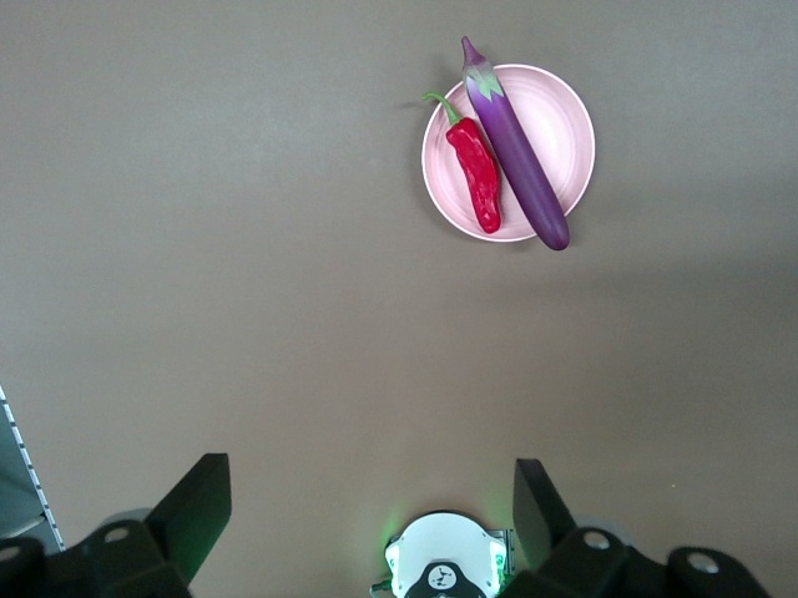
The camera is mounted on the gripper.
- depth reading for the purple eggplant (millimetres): 531
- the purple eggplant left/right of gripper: right
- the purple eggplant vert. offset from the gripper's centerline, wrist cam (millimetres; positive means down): -185
